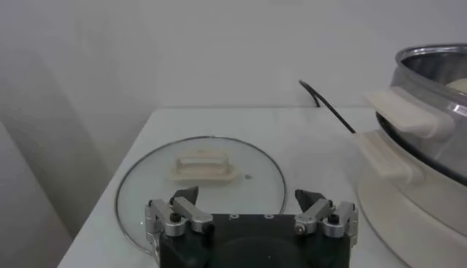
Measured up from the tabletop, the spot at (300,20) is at 21cm.
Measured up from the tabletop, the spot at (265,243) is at 20cm.
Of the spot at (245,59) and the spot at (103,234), the spot at (103,234) is lower.
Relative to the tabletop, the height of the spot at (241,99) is 2cm.
